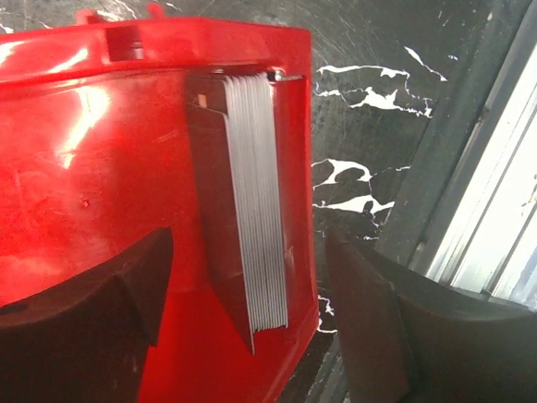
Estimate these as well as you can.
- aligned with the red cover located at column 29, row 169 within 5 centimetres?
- No
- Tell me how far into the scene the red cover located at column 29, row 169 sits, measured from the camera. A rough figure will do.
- 15 centimetres
